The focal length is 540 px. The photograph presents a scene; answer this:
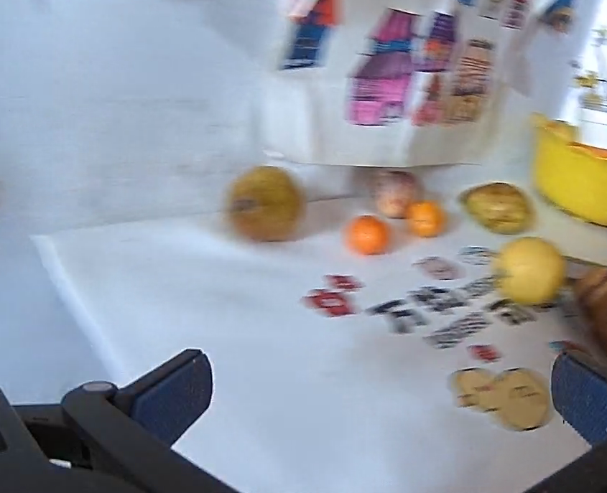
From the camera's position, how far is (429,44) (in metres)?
0.478

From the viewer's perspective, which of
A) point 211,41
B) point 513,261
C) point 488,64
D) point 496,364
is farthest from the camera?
point 488,64

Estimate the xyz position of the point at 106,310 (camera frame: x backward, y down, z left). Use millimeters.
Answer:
(-285, 36, 111)

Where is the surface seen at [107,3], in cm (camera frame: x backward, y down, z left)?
(-29.0, -14.6, 12.6)

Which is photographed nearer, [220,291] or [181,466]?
[181,466]

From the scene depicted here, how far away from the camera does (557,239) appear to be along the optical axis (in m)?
0.556

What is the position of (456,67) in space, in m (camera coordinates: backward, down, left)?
(-0.521, -0.188, -0.157)

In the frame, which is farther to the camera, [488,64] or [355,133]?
[488,64]

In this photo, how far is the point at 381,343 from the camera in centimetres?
31.8

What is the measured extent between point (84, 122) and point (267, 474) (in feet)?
0.795

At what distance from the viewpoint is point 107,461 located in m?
0.077

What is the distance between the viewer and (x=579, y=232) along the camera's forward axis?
23.35 inches

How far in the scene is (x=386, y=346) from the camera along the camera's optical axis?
317 millimetres

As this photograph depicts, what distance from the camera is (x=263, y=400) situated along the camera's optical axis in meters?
0.256

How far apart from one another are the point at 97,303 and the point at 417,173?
1.296ft

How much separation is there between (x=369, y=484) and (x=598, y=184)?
1.734ft

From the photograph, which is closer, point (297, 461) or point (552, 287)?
point (297, 461)

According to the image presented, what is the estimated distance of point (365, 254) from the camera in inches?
16.49

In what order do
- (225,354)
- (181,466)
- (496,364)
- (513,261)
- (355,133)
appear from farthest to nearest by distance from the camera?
1. (355,133)
2. (513,261)
3. (496,364)
4. (225,354)
5. (181,466)

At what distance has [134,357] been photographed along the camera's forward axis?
0.854 ft

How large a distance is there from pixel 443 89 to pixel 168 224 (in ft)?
1.038

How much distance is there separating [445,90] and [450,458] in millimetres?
397

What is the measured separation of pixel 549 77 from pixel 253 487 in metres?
0.684
